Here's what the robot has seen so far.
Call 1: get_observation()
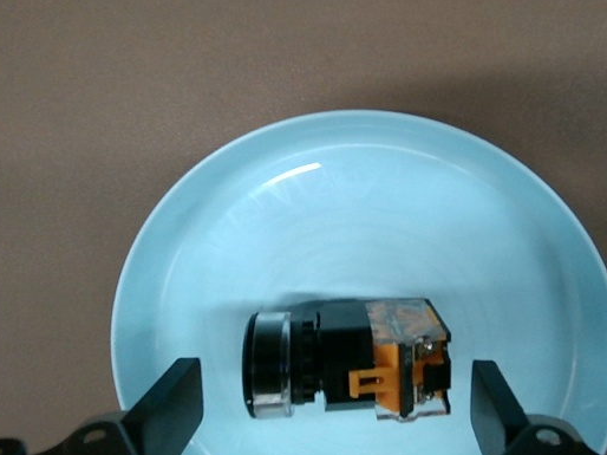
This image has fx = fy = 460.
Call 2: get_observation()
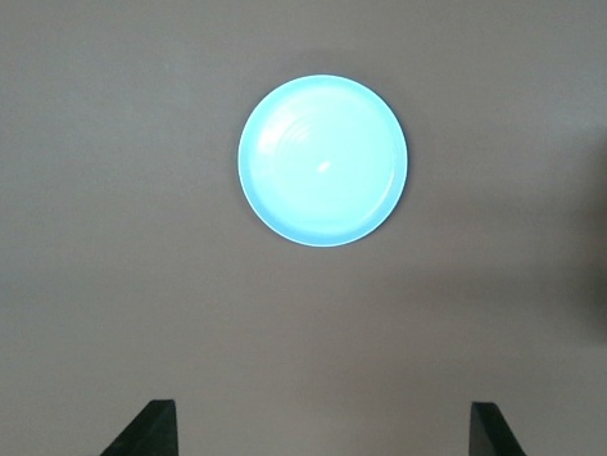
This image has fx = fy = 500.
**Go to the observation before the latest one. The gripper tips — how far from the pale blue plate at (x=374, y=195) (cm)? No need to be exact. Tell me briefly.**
Around 7 centimeters, I'd say.

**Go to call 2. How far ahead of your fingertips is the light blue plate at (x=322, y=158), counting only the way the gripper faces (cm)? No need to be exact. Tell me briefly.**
The light blue plate at (x=322, y=158): 40 centimeters.

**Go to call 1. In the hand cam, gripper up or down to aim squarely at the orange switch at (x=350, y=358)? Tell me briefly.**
Move the hand up.

